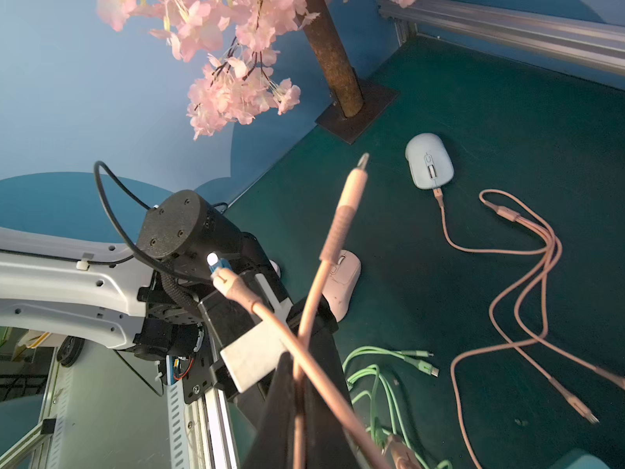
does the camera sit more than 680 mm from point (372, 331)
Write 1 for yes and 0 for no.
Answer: 0
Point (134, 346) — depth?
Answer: 40.9 cm
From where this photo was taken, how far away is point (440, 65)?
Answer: 55.3 cm
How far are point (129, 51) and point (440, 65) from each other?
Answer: 60.7 cm
